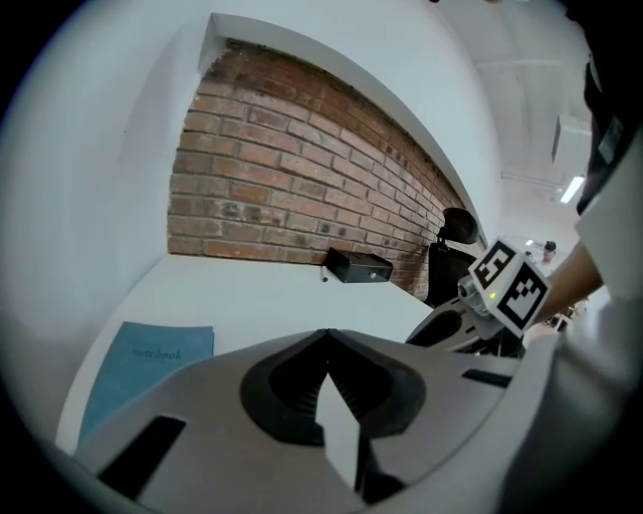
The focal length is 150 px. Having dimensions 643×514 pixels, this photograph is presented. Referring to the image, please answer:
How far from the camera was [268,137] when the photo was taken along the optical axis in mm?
366

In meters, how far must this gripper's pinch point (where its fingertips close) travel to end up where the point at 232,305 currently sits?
0.239

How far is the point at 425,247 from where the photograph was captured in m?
0.974

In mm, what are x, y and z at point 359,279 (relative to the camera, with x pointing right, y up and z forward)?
(122, -89, 520)

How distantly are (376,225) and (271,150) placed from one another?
0.517 meters

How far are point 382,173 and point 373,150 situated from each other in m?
0.107

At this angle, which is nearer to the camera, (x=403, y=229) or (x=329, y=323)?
(x=329, y=323)

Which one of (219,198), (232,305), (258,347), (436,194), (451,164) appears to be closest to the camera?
(258,347)

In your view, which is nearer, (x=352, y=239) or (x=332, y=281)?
(x=332, y=281)

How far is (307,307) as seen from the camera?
322 mm

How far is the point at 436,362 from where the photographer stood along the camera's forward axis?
0.047 meters

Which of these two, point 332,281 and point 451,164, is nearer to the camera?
point 332,281

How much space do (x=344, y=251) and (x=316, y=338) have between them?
542 mm

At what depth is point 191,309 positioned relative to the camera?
207 millimetres

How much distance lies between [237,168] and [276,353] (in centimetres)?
46.9

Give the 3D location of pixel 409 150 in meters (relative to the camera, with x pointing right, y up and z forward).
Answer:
(0.431, 0.528, 0.624)

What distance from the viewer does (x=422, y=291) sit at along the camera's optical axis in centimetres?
121.2

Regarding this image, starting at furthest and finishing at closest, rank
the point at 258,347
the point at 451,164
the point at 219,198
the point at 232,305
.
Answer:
the point at 451,164 → the point at 219,198 → the point at 232,305 → the point at 258,347

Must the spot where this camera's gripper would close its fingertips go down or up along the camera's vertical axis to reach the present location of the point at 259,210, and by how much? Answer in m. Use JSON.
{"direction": "up", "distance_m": 0.186}

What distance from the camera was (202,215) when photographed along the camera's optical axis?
35.6cm

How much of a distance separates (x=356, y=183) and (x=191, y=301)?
2.015ft

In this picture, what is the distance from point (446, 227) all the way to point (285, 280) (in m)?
0.893

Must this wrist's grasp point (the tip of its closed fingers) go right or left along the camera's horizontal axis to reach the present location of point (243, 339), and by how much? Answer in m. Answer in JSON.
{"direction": "left", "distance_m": 0.129}

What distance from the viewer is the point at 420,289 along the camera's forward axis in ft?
3.850

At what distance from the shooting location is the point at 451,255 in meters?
0.681

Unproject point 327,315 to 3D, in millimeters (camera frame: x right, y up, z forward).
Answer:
(6, -131, 311)

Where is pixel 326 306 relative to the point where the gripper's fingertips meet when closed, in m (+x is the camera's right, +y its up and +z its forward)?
(-0.004, -0.069, 0.233)
